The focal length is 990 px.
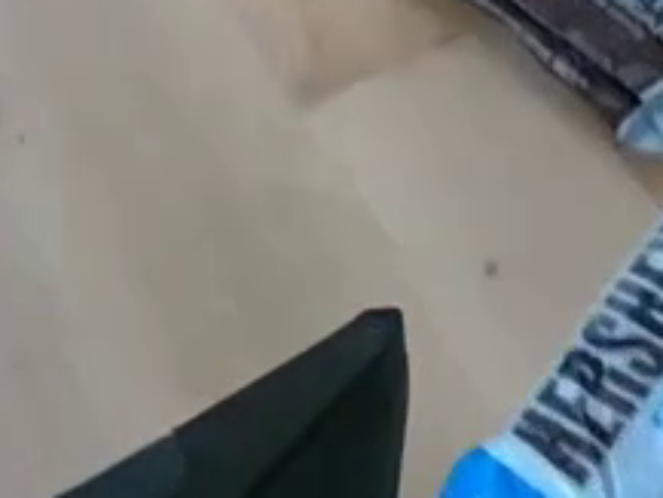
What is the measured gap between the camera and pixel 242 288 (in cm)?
17.3

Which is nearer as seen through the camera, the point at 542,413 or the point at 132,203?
the point at 542,413

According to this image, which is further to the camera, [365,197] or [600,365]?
[365,197]

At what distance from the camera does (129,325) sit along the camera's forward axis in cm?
17.5

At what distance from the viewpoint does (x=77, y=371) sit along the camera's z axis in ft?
0.57

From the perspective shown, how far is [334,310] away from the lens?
0.548 feet

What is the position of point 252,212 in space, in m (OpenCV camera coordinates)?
(-0.013, -0.007, 0.179)

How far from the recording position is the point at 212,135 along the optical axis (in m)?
0.19

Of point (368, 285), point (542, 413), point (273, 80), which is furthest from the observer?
point (273, 80)

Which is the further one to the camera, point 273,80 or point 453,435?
point 273,80

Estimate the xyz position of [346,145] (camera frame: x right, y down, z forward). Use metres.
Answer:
(0.003, -0.019, 0.181)

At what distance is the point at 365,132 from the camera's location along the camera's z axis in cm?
18.1

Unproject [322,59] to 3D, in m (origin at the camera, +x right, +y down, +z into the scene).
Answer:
(-0.001, -0.036, 0.191)

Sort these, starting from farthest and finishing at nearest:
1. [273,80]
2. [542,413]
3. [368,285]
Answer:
[273,80], [368,285], [542,413]

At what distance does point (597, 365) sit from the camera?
0.468ft

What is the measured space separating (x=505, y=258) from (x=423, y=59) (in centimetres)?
4.5

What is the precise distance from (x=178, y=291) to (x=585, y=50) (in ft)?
0.26

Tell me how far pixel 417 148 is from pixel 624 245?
4.1cm

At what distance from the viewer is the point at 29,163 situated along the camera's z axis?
195 mm

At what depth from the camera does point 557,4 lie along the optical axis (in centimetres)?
16.9

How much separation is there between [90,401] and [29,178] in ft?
0.15

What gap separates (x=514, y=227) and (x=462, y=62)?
36mm

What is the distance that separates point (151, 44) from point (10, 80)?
1.07 inches
